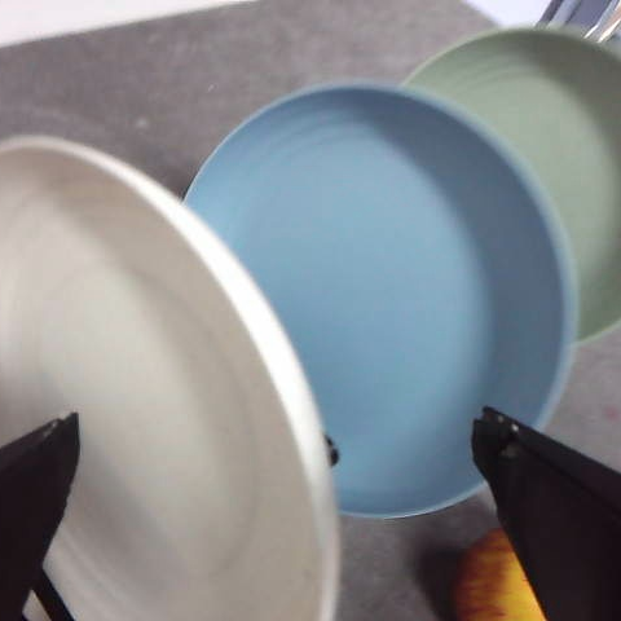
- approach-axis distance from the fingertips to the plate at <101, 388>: 94 mm
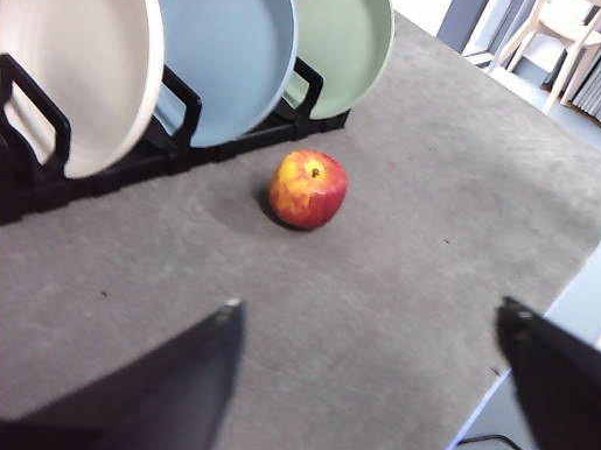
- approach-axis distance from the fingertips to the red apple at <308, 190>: 350 mm
